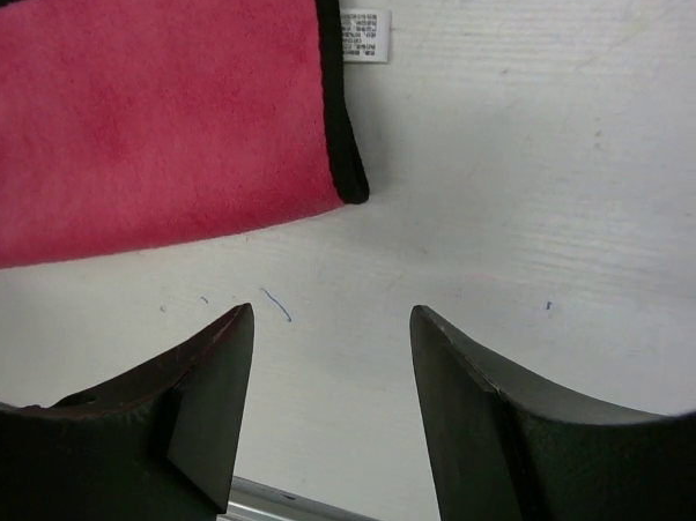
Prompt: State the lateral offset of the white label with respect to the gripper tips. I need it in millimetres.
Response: 14 millimeters right.

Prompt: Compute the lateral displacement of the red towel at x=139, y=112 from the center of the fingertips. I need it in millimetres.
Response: 98 millimeters left.

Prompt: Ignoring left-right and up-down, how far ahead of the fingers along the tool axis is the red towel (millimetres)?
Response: 123 millimeters.

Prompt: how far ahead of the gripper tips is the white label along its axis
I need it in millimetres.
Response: 116 millimeters.

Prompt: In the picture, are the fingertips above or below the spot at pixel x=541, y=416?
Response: Above.

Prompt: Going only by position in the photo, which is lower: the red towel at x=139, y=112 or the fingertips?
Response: The fingertips.

